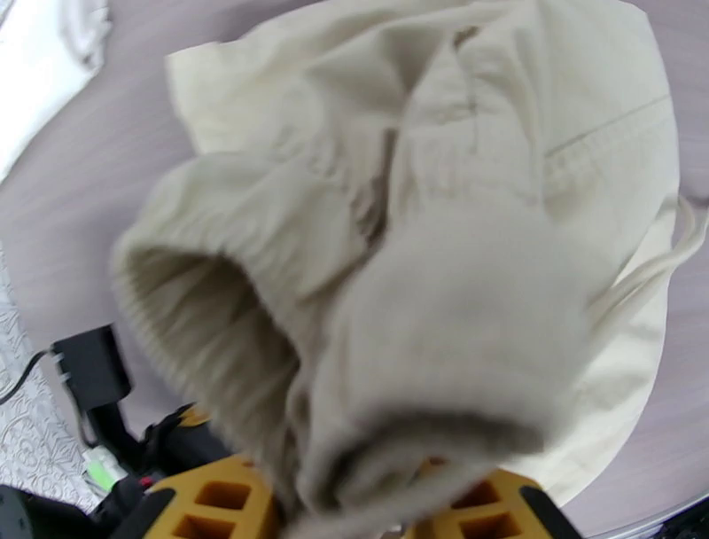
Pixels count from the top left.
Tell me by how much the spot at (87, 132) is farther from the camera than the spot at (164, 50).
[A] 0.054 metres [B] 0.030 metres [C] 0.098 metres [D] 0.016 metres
B
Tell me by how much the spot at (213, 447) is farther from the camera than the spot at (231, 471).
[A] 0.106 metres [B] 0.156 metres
A
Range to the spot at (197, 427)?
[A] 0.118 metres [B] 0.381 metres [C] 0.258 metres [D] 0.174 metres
D
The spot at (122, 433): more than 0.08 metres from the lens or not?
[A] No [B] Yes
B
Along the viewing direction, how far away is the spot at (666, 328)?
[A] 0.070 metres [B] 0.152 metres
B
